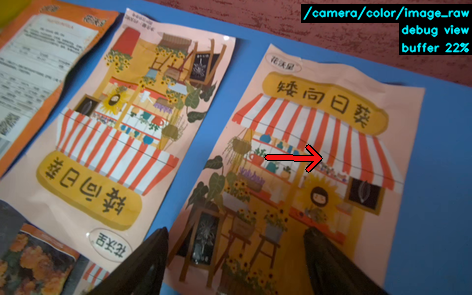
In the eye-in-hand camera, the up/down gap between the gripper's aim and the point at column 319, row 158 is 0.03 meters up.
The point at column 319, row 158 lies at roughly 0.11 meters from the camera.
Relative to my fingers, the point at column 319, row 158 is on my right.
